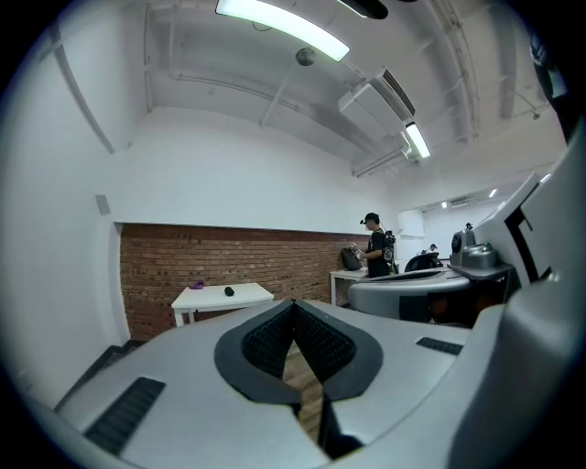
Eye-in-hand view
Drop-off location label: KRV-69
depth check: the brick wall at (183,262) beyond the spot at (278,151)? No
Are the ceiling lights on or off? The ceiling lights are on.
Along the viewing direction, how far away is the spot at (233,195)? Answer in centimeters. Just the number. 155
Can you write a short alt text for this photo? A wide-angle view past a gripper's jaws of a room with white tables, a brick lower wall and a person in a dark cap.
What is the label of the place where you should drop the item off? The drop-off location label is KRV-69.
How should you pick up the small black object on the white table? Gently, with a light, steady grip.
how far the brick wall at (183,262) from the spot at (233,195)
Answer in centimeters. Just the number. 96
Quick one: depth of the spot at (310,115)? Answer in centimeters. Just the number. 181
